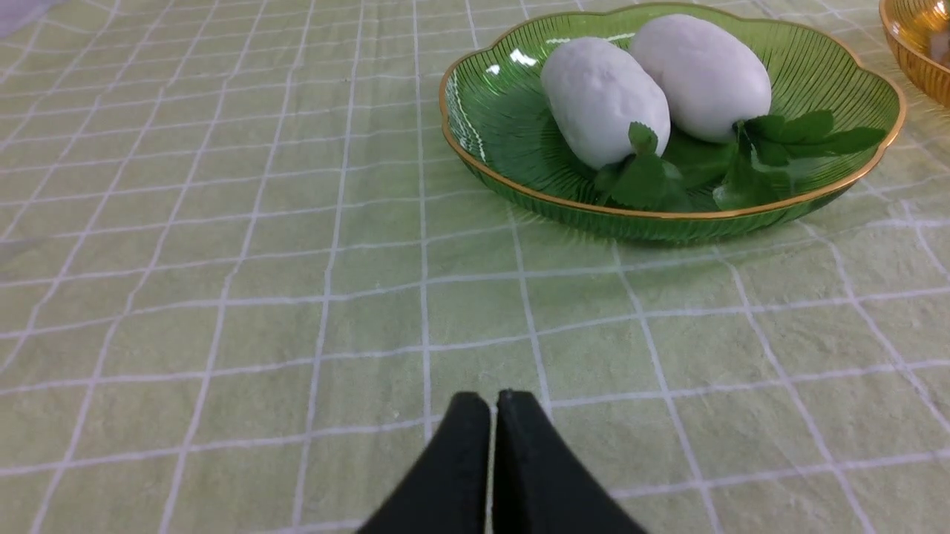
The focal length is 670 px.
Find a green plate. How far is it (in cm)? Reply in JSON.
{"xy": [499, 128], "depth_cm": 41.1}
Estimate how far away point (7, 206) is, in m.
0.413
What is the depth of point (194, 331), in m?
0.313
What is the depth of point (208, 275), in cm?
34.4
